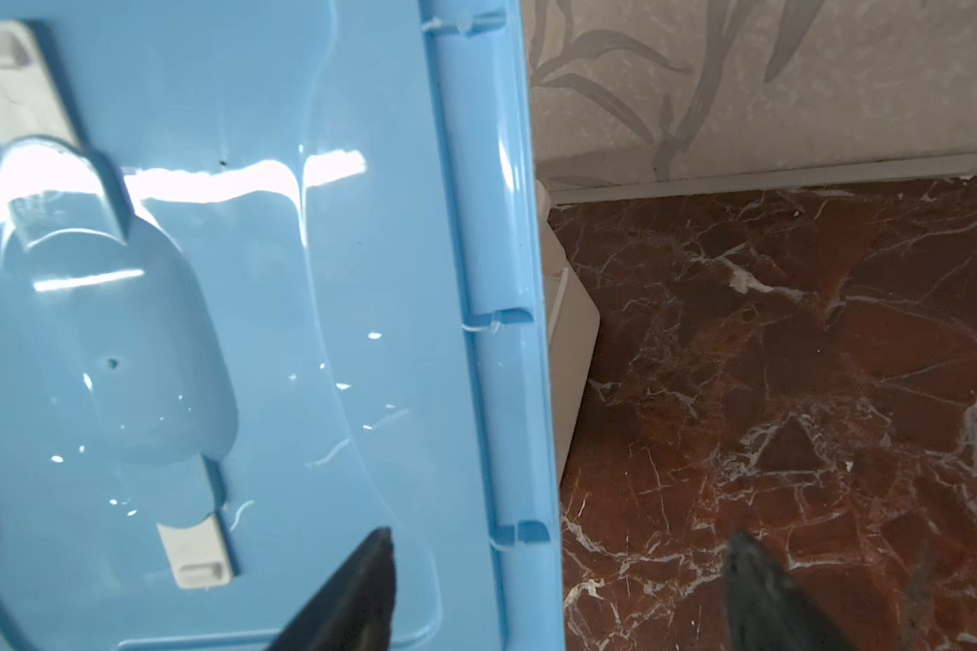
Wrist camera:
(1) In the end effector's frame, what is the left/right and up/down move toward the flipped-out white latch seen at (28, 116) in mm? A rough figure will do. Format: JSON Positive means right and up.
Solution: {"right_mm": -123, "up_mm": 70}
(2) What side-to-side motion aligns the claw with the blue lid seen at (241, 334) in mm? A rough figure will do. Format: JSON Use signs: + is right.
Solution: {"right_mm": -89}
(3) vertical distance from gripper axis to the blue lid seen at (241, 334) (gripper frame) in mm? A rough figure will do. Format: JSON Positive means up.
Solution: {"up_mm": 12}
(4) fingertips to the blue lid seen at (241, 334), forward component along the approach axis only in mm? A rough figure will do. Format: JSON
Solution: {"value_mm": 56}
